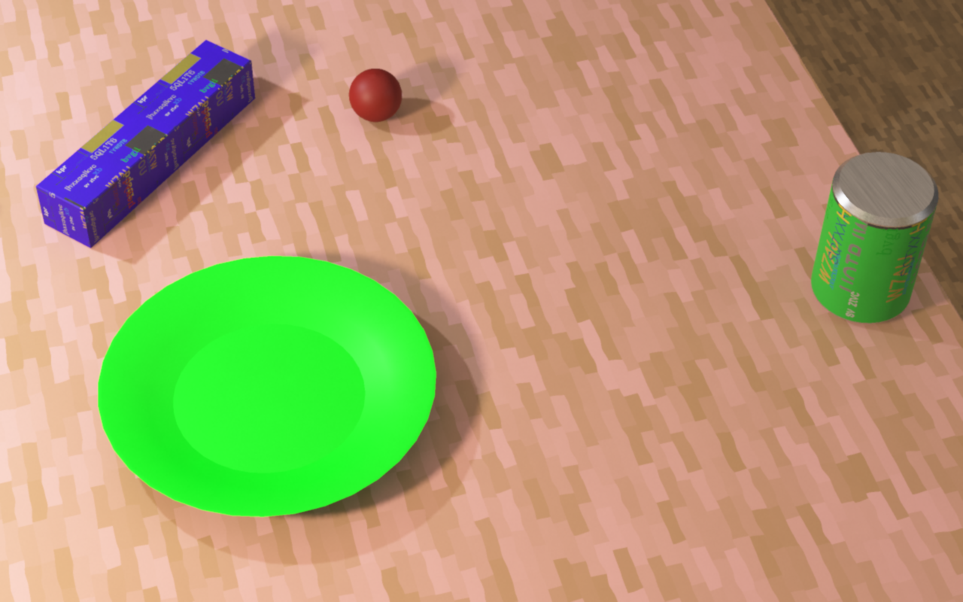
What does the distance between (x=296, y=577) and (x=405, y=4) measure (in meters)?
0.587

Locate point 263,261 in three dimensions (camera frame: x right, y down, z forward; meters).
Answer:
(-0.160, -0.029, 1.355)

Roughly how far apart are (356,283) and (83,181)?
0.222 metres

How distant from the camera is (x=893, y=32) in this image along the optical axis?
9.600 ft

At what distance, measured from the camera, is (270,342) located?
1328mm

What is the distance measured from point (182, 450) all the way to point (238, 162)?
29.0 cm

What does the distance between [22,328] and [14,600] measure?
23.3 centimetres

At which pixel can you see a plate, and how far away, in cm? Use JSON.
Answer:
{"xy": [266, 386], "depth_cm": 130.1}

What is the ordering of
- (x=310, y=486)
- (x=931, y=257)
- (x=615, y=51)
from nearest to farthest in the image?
(x=310, y=486)
(x=615, y=51)
(x=931, y=257)

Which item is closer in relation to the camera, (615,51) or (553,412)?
(553,412)

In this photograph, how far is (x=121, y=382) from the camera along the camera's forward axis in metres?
1.283

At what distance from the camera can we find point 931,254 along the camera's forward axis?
260.4 centimetres

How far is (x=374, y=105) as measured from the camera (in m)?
1.462

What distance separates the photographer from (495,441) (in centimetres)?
127.7

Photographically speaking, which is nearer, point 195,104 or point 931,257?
point 195,104

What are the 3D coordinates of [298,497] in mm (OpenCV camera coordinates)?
(-121, 130, 1221)

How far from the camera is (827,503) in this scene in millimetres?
1247

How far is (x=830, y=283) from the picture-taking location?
4.395 feet

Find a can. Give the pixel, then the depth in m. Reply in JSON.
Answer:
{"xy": [873, 237], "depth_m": 1.284}
